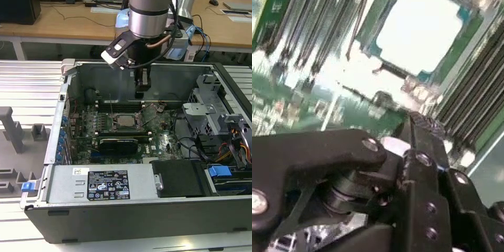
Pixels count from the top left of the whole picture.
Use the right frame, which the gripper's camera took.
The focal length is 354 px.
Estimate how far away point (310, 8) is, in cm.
21.2
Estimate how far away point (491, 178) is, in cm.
25.2
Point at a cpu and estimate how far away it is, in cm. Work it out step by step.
Pixel: (419, 28)
Endpoints: (390, 13), (449, 48)
Apparent size = √((449 − 390)² + (48 − 13)²) = 69 px
Physical size ≈ 4.3 cm
Depth = focal length × physical size ÷ apparent size = 354 × 4.3 ÷ 69 = 22.1 cm
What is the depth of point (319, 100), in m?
0.249
